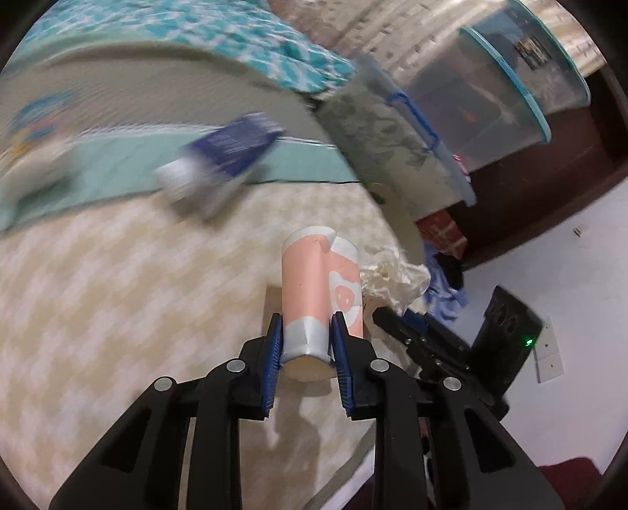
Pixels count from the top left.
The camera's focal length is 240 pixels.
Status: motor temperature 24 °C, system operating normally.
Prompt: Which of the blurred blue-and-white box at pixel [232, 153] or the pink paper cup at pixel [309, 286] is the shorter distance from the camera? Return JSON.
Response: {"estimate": "pink paper cup"}

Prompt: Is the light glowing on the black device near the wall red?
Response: No, it is green.

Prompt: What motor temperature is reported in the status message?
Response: 24 °C

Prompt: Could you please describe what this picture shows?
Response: A black gripper is positioned around a cylindrical item above a patterned bed cover, with other small items lying nearby and plastic storage containers in the background.

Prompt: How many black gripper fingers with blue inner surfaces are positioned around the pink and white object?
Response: There are two such gripper fingers.

